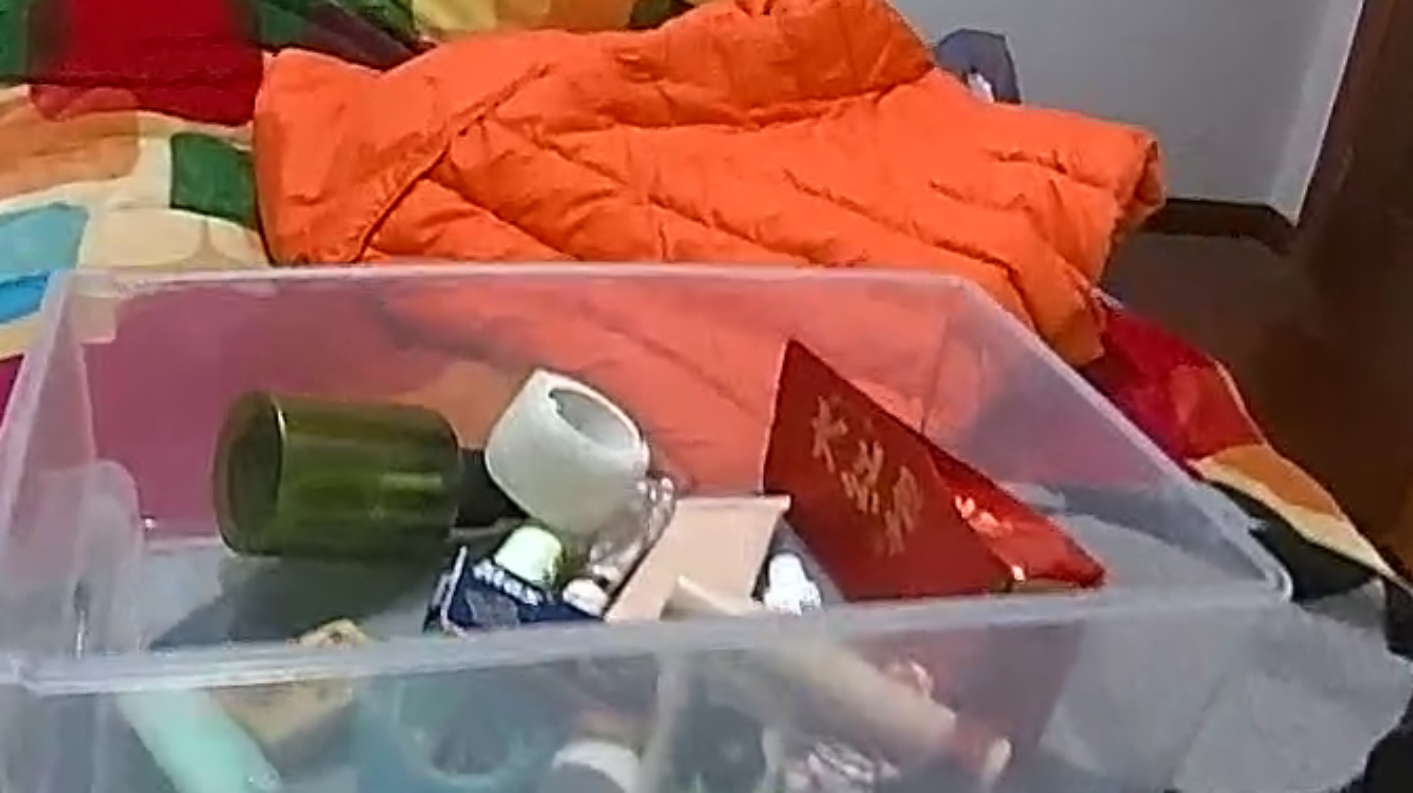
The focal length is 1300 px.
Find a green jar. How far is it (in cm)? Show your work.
Pixel: (336, 475)
Opposite edges: (217, 471), (471, 492)
Apparent span = √((471 − 217)² + (492 − 471)²) = 255 px
Actual span ≈ 6.5 cm
Depth = focal length × actual span ÷ apparent span = 1300 × 6.5 ÷ 255 = 33.1 cm
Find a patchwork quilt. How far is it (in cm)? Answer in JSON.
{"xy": [136, 53], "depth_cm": 78.2}
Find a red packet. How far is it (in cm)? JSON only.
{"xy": [895, 505], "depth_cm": 32.4}
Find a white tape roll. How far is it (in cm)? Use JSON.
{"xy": [570, 441], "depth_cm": 32.6}
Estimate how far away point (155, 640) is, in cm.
30.7
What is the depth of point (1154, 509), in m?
0.284
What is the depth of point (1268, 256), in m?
2.302
